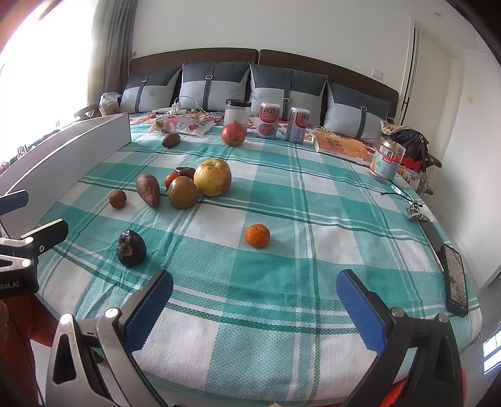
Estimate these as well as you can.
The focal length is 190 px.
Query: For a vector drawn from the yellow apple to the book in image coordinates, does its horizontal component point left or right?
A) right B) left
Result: A
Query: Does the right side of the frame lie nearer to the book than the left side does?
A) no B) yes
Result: B
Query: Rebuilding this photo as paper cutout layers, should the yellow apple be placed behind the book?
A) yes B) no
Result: B
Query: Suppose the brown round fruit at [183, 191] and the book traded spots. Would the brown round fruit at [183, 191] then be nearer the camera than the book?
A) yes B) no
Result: B
